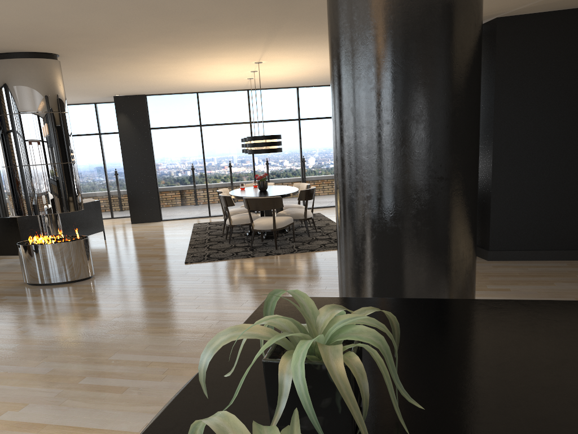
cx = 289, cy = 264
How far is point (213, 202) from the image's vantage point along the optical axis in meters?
11.4

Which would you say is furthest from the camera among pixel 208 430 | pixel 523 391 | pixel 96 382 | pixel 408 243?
pixel 96 382

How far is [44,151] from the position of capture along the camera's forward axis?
590 centimetres

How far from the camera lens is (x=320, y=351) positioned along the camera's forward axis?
0.75 m

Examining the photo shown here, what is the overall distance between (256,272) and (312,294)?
4.06 feet

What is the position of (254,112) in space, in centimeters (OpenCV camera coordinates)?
(-77, -339, 1108)

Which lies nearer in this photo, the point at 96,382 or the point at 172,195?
the point at 96,382

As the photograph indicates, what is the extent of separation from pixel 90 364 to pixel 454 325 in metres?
3.27

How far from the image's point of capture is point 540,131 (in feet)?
18.4

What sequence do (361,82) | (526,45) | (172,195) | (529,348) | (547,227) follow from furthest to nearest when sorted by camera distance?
(172,195), (547,227), (526,45), (361,82), (529,348)

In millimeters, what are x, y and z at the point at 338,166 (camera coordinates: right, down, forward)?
(250, -493, 2499)

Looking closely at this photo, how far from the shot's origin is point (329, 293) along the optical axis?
17.1ft

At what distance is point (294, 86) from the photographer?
35.8ft

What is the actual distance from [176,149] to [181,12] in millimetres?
6798

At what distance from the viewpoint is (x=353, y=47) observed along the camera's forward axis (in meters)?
2.28

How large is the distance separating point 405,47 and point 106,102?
11.0 m

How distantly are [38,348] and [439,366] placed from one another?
402cm

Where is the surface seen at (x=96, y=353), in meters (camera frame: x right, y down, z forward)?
(-1.56, 0.72, 4.04)

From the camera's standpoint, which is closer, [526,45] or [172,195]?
[526,45]

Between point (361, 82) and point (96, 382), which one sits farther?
point (96, 382)

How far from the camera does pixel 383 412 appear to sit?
91cm

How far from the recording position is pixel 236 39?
5.70 metres

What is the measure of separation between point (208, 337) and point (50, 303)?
2.34 metres
